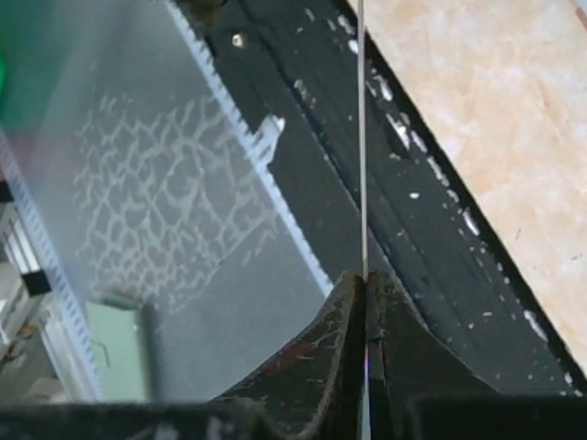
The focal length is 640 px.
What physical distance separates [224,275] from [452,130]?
0.24 metres

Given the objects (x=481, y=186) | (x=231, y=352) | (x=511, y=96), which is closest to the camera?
(x=511, y=96)

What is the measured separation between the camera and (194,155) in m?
0.51

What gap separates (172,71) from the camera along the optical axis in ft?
1.66

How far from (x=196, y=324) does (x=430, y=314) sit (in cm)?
24.0

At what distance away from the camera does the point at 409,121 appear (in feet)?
1.17

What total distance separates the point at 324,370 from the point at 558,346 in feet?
0.87

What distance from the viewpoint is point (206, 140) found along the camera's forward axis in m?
0.49

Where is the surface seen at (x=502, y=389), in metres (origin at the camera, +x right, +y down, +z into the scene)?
(0.115, 0.093, 0.341)

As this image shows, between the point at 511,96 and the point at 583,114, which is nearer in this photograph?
the point at 583,114

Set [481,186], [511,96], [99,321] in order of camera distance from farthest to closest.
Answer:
[99,321], [481,186], [511,96]

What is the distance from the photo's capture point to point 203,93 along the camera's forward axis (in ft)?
1.58

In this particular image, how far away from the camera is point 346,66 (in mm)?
383

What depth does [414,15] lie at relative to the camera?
342 millimetres

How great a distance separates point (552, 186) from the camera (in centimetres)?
30.0

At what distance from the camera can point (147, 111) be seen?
0.54m

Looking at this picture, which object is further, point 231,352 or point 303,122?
point 231,352

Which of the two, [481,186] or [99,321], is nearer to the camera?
[481,186]

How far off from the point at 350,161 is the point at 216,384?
0.24 m

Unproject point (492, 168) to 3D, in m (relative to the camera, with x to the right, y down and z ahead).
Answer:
(0.104, -0.027, 0.323)

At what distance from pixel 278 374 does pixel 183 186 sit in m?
0.45

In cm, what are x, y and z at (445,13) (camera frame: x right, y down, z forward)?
(8.0, -11.0, 32.7)

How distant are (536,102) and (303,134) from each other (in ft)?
0.53
